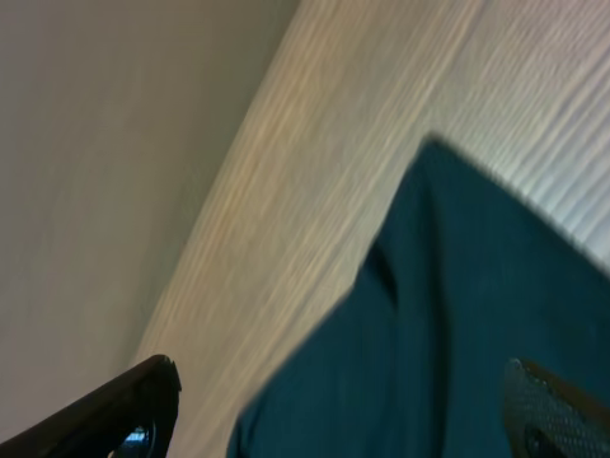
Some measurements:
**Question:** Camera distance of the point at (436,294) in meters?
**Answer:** Close to 0.278 meters.

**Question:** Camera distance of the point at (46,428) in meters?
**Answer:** Close to 0.064 meters.

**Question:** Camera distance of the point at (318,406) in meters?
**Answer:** Close to 0.339 meters.

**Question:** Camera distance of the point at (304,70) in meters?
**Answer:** Close to 0.366 meters.

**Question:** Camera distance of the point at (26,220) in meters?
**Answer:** Close to 0.355 meters.

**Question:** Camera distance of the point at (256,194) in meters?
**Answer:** Close to 0.399 meters.

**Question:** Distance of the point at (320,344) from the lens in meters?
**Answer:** It's 0.341 meters away.

